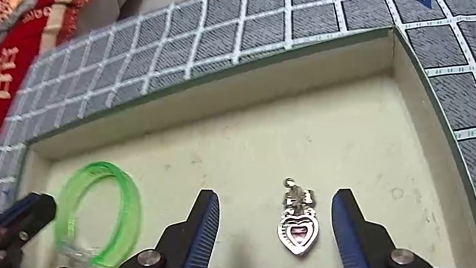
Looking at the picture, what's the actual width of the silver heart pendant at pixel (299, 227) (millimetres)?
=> Probably around 18 millimetres.
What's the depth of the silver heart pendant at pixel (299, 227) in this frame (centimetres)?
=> The silver heart pendant at pixel (299, 227) sits about 13.8 centimetres away.
